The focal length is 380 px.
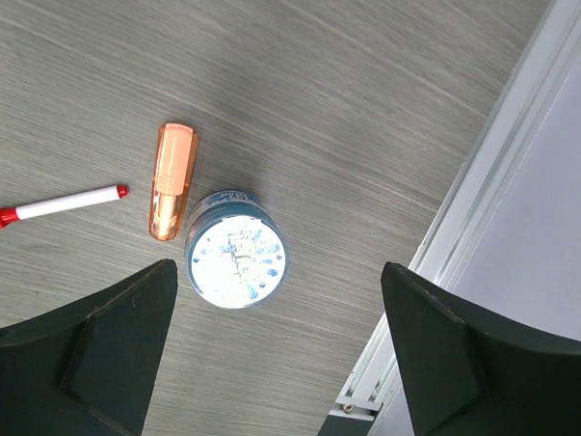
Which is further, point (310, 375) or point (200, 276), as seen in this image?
point (310, 375)

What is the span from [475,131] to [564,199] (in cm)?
10.5

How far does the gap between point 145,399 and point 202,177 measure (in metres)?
0.189

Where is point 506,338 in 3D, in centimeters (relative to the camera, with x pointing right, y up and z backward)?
(4.2, -2.3, -7.3)

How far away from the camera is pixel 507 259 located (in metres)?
0.368

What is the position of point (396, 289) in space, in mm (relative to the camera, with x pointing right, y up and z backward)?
(36, -25, -130)

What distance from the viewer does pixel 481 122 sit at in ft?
1.061

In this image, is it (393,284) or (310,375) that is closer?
(393,284)

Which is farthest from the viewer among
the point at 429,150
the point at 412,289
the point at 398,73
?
the point at 429,150

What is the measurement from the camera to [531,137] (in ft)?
1.216

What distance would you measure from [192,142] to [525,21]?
0.931 feet

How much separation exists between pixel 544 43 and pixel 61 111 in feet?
1.273

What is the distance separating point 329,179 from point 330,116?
4.9cm

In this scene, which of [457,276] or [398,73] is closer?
[398,73]

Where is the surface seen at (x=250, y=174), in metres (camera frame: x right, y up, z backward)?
(-0.030, 0.033, -0.288)

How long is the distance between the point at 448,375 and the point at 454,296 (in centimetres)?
2.3

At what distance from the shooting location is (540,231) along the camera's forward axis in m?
0.348

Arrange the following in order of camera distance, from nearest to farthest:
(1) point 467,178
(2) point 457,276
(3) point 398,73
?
(3) point 398,73 → (1) point 467,178 → (2) point 457,276

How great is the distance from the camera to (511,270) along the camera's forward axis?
14.19 inches

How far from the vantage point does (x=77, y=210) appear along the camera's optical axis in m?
0.266

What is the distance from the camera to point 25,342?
0.208 ft

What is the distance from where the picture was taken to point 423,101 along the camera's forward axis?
12.03 inches

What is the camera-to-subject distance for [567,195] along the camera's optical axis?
337 mm
